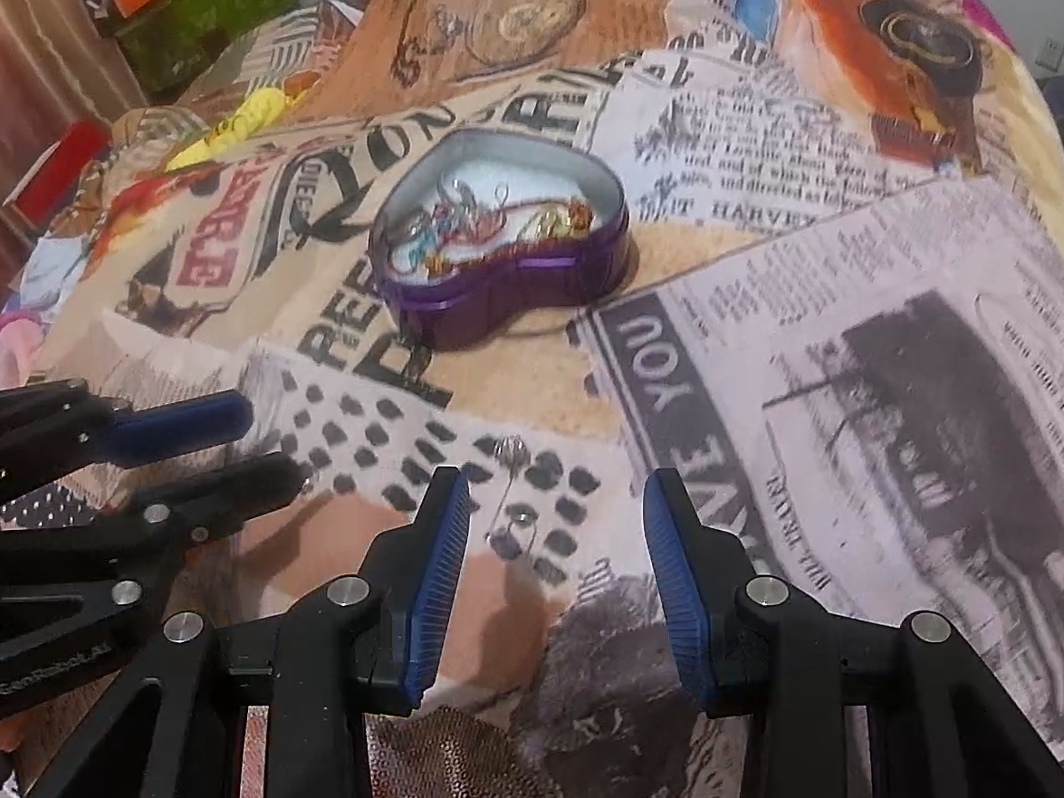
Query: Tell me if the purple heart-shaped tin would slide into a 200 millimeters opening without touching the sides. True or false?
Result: True
